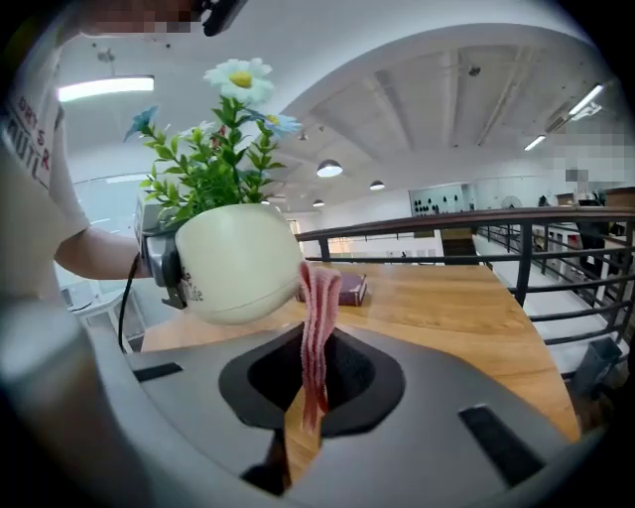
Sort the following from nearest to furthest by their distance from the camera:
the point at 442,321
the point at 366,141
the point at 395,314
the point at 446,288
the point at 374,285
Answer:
the point at 442,321
the point at 395,314
the point at 446,288
the point at 374,285
the point at 366,141

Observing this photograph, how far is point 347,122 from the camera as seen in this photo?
293.2 centimetres

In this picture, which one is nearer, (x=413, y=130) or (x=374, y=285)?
(x=374, y=285)

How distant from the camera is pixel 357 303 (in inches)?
16.27

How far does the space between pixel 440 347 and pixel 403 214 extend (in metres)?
6.256

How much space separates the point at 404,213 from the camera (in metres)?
5.381

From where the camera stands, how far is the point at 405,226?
74.0cm

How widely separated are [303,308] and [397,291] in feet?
1.032

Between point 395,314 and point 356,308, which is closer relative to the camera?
point 395,314

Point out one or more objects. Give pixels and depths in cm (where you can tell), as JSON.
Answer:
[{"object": "folded pink cloth", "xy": [316, 326]}, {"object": "book", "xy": [347, 291], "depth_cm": 43.1}, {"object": "black railing", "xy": [556, 248]}]

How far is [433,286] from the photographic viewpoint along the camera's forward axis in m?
0.431

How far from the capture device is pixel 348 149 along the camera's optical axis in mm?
4019

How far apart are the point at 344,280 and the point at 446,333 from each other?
0.342 metres

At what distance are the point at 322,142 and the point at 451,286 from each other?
4.398m

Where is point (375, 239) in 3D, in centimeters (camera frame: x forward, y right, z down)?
(568.3, 224.2, -39.8)

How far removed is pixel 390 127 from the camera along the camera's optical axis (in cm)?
311.0

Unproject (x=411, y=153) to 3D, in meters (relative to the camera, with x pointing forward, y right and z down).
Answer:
(4.138, 3.171, -3.299)

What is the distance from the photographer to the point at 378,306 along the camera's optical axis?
1.298 ft
